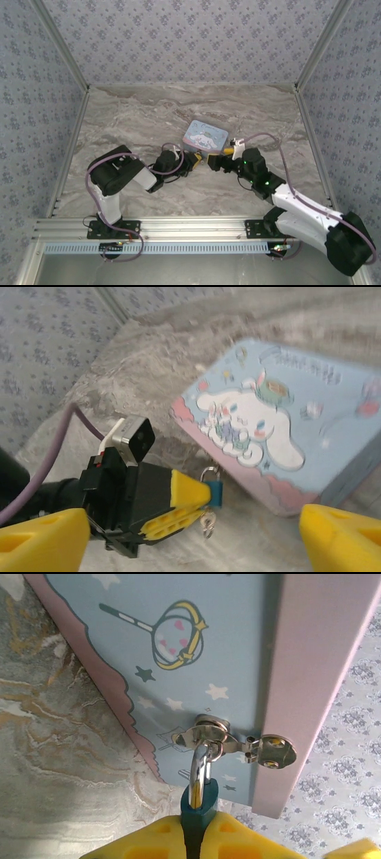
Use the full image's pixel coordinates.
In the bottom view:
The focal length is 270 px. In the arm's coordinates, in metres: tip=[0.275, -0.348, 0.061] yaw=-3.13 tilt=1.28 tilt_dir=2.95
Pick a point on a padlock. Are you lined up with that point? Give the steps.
Padlock: at (198, 809)
Spot straight below the gripper: (81, 800)
Gap right in the picture ≈ -0.002 m
Gap up in the picture ≈ 0.016 m (measured parallel to the ground, though from here the point appears below the landing spot)
Picture right, in the arm's axes = (cos(yaw), sin(yaw)) = (cos(-3.13), sin(-3.13)) = (-1.000, -0.012)
Picture up, in the arm's axes = (-sin(yaw), cos(yaw)) = (0.012, -1.000)
Move = gap right × picture right + gap up × picture up = -0.002 × (-1.000, -0.012) + 0.016 × (0.012, -1.000) = (0.002, -0.016) m
New position = tip + move = (0.275, -0.348) + (0.002, -0.016) = (0.277, -0.364) m
Length of the move = √(0.002² + (-0.016)²) = 0.016 m
Lined up (within 0.02 m)? 0.016 < 0.02, so yes
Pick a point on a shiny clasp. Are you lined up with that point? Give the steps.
Shiny clasp: at (270, 751)
Spot straight below the gripper: (81, 800)
Gap right in the picture ≈ 0.022 m
Gap up in the picture ≈ 0.024 m
Picture right, in the arm's axes = (cos(yaw), sin(yaw)) = (cos(-3.13), sin(-3.13)) = (-1.000, -0.012)
Picture up, in the arm's axes = (-sin(yaw), cos(yaw)) = (0.012, -1.000)
Move = gap right × picture right + gap up × picture up = 0.022 × (-1.000, -0.012) + 0.024 × (0.012, -1.000) = (-0.022, -0.024) m
New position = tip + move = (0.275, -0.348) + (-0.022, -0.024) = (0.253, -0.372) m
Length of the move = √((-0.022)² + (-0.024)²) = 0.033 m
Lined up (within 0.02 m)? 0.033 ≥ 0.02, so no
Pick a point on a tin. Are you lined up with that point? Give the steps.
Tin: at (191, 654)
Spot straight below the gripper: (81, 800)
Gap right in the picture ≈ 0.012 m
Gap up in the picture ≈ 0.058 m
Picture right, in the arm's axes = (cos(yaw), sin(yaw)) = (cos(-3.13), sin(-3.13)) = (-1.000, -0.012)
Picture up, in the arm's axes = (-sin(yaw), cos(yaw)) = (0.012, -1.000)
Move = gap right × picture right + gap up × picture up = 0.012 × (-1.000, -0.012) + 0.058 × (0.012, -1.000) = (-0.011, -0.058) m
New position = tip + move = (0.275, -0.348) + (-0.011, -0.058) = (0.264, -0.406) m
Length of the move = √((-0.011)² + (-0.058)²) = 0.059 m
Lined up (within 0.02 m)? 0.059 ≥ 0.02, so no
